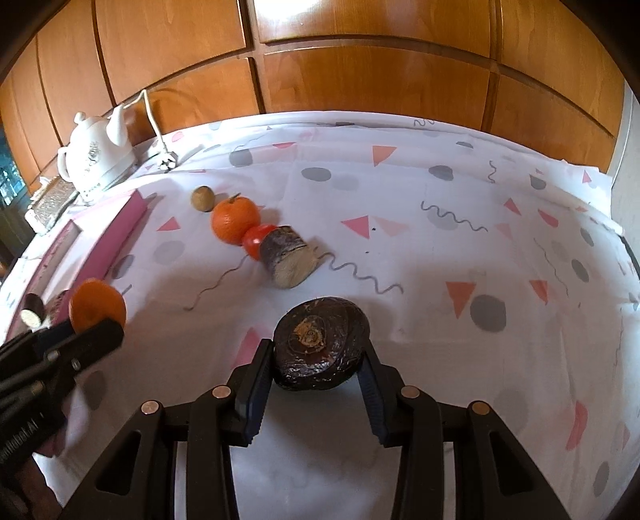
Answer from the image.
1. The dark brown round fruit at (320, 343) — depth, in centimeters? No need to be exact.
10 centimeters
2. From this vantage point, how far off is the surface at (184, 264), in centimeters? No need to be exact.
18 centimeters
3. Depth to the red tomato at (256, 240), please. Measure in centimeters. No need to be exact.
16 centimeters
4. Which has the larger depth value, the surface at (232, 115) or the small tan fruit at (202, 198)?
The surface at (232, 115)
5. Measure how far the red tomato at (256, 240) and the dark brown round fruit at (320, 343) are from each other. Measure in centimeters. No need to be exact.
9 centimeters
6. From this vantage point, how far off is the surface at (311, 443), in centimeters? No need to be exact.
10 centimeters
